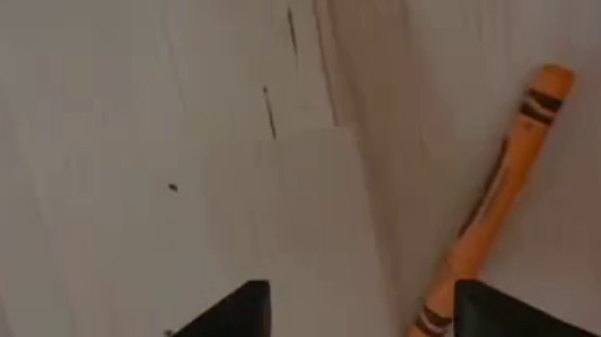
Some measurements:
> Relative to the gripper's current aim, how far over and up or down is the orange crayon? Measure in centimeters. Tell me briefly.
You'd go 3.0 centimeters right and 0.5 centimeters up.
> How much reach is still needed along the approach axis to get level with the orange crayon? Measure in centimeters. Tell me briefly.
About 3.7 centimeters.
